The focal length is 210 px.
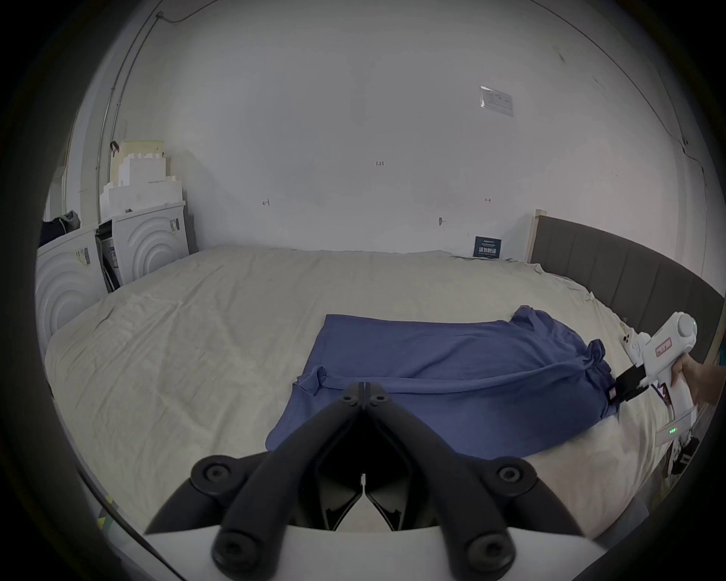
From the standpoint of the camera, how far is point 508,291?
60.9 cm

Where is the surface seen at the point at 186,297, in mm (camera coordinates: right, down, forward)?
(-539, 18, 509)

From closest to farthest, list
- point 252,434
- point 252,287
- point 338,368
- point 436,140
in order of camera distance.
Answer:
1. point 252,434
2. point 338,368
3. point 252,287
4. point 436,140

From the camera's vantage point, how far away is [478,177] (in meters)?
0.95

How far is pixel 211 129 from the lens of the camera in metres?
0.88

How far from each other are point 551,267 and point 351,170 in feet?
3.72

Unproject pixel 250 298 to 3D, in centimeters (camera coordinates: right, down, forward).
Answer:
(-30.8, 2.0, 52.9)

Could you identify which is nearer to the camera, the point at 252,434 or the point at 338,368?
the point at 252,434

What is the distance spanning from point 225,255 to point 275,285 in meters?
0.58

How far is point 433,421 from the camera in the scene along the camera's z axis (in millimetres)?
237

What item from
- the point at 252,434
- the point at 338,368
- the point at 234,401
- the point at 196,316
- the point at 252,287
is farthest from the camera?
the point at 252,287

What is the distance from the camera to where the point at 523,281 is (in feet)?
2.29

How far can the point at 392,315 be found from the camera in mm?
480

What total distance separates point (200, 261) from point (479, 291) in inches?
47.18

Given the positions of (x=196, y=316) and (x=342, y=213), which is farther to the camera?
(x=342, y=213)

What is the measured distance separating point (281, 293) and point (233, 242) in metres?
0.93

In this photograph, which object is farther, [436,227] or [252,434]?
[436,227]

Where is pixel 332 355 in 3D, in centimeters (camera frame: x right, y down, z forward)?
(-5.3, 11.0, 35.5)

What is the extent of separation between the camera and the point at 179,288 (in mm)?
563

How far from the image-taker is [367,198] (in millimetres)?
1048

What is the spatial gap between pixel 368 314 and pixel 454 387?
253 mm

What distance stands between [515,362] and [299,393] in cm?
38.3

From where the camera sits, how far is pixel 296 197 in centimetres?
106.5
